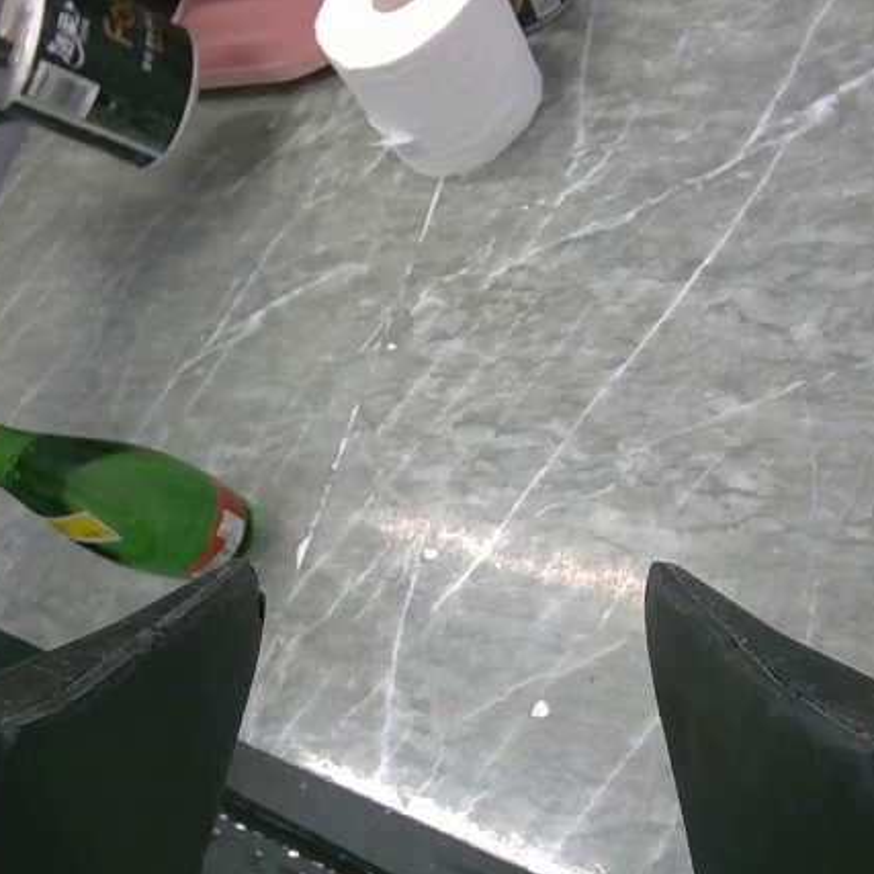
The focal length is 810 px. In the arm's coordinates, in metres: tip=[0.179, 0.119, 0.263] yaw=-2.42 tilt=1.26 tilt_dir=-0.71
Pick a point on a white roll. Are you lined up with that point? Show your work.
White roll: pixel (443, 72)
Spot straight below the gripper: (700, 703)
Offset right in the image ~ -0.101 m
Offset up in the image ~ 0.351 m
Image right, in the arm's axes = (cos(yaw), sin(yaw)) = (cos(-2.42), sin(-2.42)) = (-0.751, -0.661)
Image up, in the arm's axes = (-sin(yaw), cos(yaw)) = (0.661, -0.751)
Move = offset right * image right + offset up * image up = -0.101 * (-0.751, -0.661) + 0.351 * (0.661, -0.751) = (0.308, -0.197) m
Target = tip + move = (0.179, 0.119) + (0.308, -0.197) = (0.487, -0.078) m
Length of the move = sqrt(0.308**2 + (-0.197)**2) = 0.366 m
Lined up (within 0.02 m)? 0.366 >= 0.02, so no
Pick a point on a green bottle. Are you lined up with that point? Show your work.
Green bottle: pixel (127, 502)
Spot straight below the gripper: (700, 703)
Offset right in the image ~ -0.268 m
Offset up in the image ~ 0.101 m
Image right, in the arm's axes = (cos(yaw), sin(yaw)) = (cos(-2.42), sin(-2.42)) = (-0.751, -0.661)
Image up, in the arm's axes = (-sin(yaw), cos(yaw)) = (0.661, -0.751)
Move = offset right * image right + offset up * image up = -0.268 * (-0.751, -0.661) + 0.101 * (0.661, -0.751) = (0.268, 0.101) m
Target = tip + move = (0.179, 0.119) + (0.268, 0.101) = (0.447, 0.220) m
Length of the move = sqrt(0.268**2 + 0.101**2) = 0.286 m
Lined up (within 0.02 m)? 0.286 >= 0.02, so no
